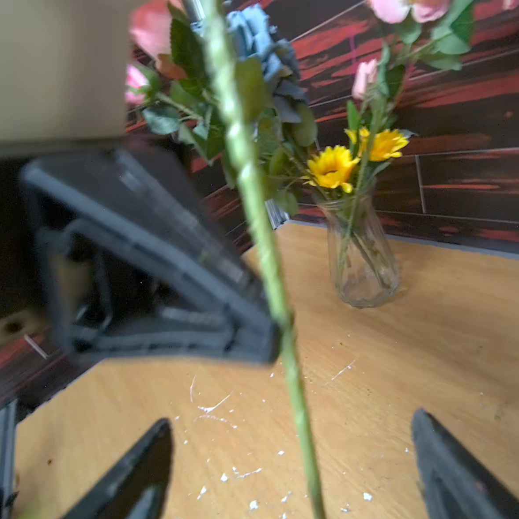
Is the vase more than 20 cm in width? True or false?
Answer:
False
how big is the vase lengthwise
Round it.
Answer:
17 cm
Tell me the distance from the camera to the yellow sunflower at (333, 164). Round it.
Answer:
40 cm
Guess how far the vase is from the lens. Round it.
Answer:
44 cm
